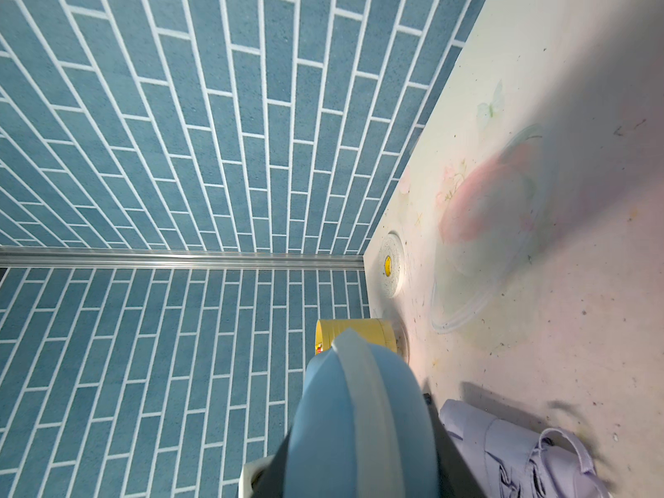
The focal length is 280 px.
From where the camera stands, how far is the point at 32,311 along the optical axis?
67.6 centimetres

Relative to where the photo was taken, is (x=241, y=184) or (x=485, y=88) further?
(x=241, y=184)

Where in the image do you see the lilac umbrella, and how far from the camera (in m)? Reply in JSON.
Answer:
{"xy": [519, 453], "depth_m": 0.214}

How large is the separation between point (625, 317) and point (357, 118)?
43.3 centimetres

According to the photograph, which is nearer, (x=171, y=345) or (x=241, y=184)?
(x=241, y=184)

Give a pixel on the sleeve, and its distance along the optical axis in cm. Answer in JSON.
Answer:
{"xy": [360, 430], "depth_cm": 6.1}

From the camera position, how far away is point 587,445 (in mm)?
187

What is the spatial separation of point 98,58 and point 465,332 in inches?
22.72

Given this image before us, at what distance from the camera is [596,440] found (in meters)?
0.182

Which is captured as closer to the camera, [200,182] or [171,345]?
[200,182]

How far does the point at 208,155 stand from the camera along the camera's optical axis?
1.743ft

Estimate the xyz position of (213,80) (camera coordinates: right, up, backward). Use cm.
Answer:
(-16.6, 22.5, -42.9)

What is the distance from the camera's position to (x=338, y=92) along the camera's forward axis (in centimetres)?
45.2

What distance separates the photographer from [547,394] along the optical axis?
0.728 ft

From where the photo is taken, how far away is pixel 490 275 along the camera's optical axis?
0.298 m

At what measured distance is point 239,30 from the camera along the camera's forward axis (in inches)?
15.09

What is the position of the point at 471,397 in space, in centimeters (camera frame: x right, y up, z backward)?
(17.0, -16.9, -32.0)

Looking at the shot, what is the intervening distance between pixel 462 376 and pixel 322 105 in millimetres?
431

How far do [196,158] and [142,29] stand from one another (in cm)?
18.6
